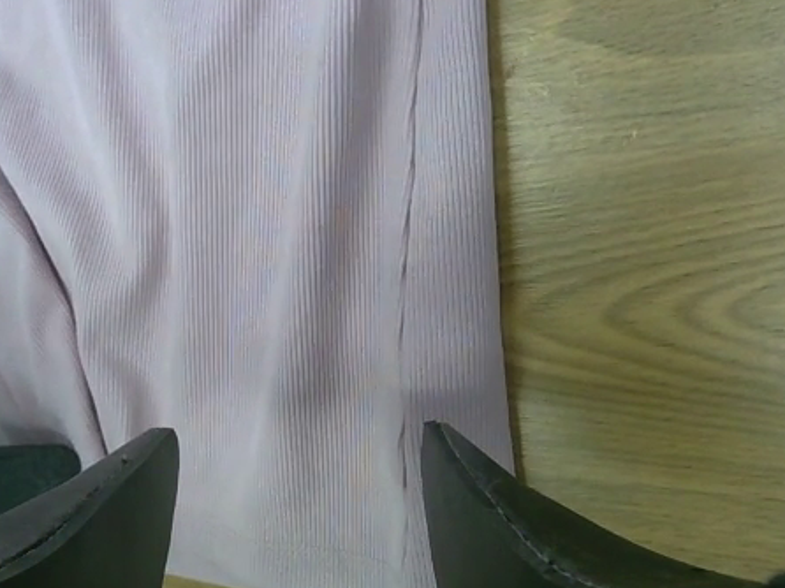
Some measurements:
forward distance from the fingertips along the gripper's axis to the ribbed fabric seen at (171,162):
110 millimetres
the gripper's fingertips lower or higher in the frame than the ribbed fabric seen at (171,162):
lower
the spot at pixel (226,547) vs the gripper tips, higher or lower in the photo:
lower
